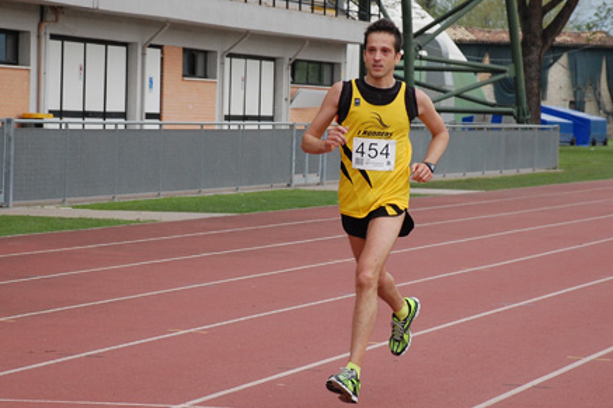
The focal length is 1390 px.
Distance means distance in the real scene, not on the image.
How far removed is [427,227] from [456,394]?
40.3 ft

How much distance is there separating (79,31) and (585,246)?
630 inches

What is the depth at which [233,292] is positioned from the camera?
1226cm

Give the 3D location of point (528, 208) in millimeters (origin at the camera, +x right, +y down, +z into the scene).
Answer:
(3987, 76, 24955)

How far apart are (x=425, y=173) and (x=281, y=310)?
3.84 metres

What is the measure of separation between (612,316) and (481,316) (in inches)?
41.5

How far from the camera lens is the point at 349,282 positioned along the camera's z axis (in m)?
13.2

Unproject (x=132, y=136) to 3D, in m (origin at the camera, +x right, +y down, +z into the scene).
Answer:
(-3.07, -1.19, 24.52)

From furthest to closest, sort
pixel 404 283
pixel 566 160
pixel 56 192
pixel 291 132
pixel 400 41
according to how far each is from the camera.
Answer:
pixel 566 160 > pixel 291 132 > pixel 56 192 > pixel 404 283 > pixel 400 41

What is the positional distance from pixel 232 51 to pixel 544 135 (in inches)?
417

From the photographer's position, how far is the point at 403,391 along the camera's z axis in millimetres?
7811

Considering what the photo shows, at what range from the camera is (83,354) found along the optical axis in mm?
8919

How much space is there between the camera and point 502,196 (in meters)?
28.3

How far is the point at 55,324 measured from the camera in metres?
10.2

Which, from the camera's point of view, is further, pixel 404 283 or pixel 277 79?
pixel 277 79

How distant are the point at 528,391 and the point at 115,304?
4477mm

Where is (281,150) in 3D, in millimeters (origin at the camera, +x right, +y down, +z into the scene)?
(-530, -1120, 29175)

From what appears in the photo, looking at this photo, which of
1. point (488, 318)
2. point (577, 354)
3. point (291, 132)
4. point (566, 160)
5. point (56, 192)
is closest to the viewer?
point (577, 354)

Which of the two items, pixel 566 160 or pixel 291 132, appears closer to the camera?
pixel 291 132

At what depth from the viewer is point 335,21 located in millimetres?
38610

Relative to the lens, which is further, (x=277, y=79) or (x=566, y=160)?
(x=566, y=160)

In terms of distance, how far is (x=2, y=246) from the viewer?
16.0 meters

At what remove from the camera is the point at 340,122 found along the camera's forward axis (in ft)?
25.4
